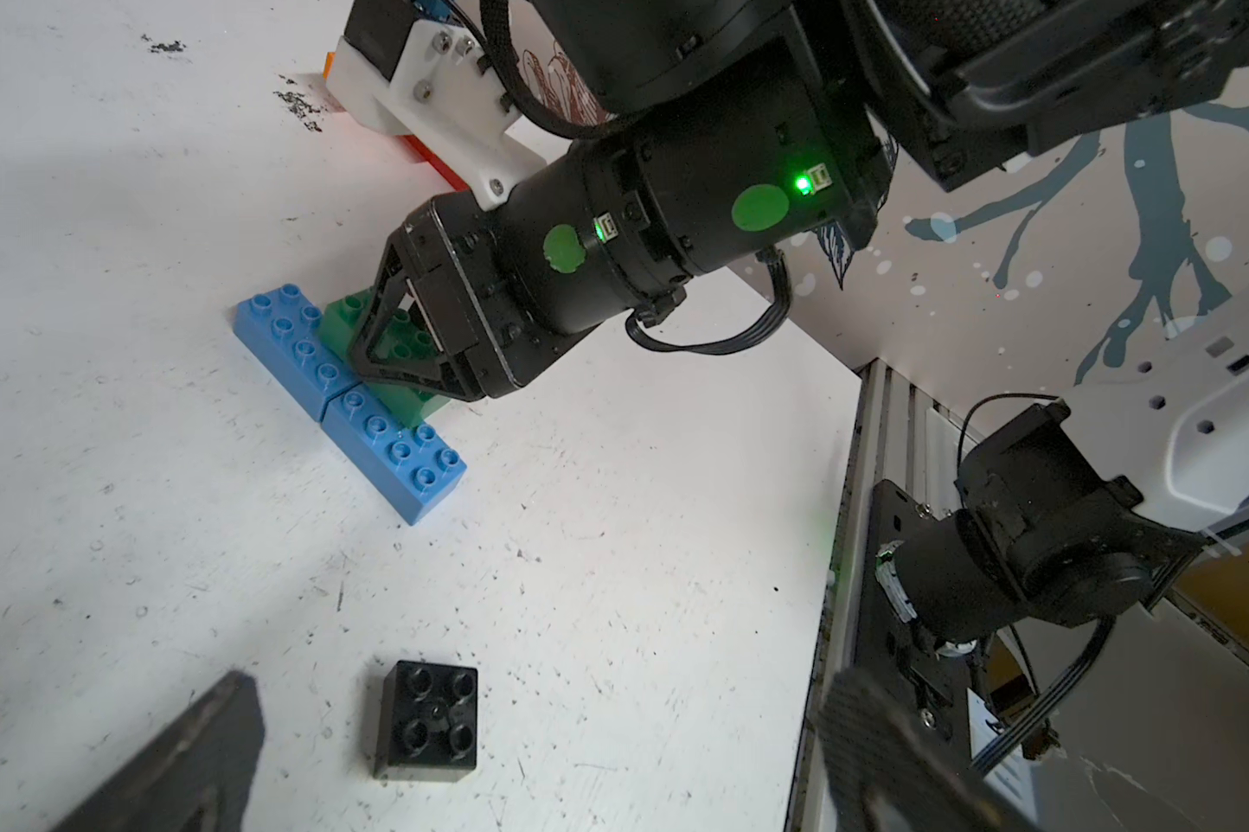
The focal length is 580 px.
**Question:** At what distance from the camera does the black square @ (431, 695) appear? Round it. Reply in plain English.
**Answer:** The range from the camera to the black square @ (431, 695) is 0.21 m.

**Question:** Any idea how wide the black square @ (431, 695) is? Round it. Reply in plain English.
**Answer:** To fit around the black square @ (431, 695), the fingers should spread 0.03 m.

